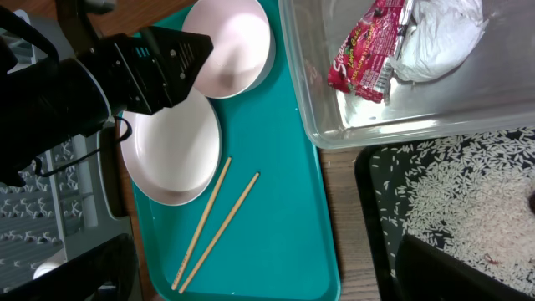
Input: What's the planar correction from the current tool axis to the red wrapper?
Output: Right 9.4 centimeters, up 3.1 centimeters
Input: What's the planar correction from the current tool axis to the white tissue?
Output: Right 14.3 centimeters, up 5.7 centimeters
Input: What's the planar correction from the current tool axis to the white bowl at pixel <231, 20>?
Output: Left 4.4 centimeters, up 7.7 centimeters
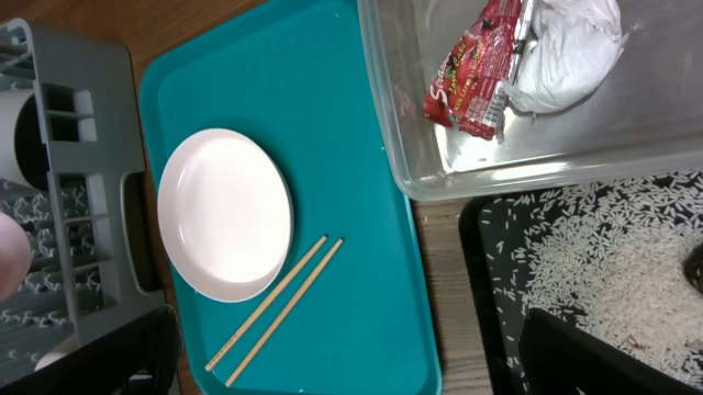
Input: What's the planar correction from the current tool axis to the white tissue?
Output: Right 13.8 centimeters, up 5.4 centimeters
Input: What's the planar correction from the current tool axis to the red wrapper?
Output: Right 8.8 centimeters, up 2.5 centimeters
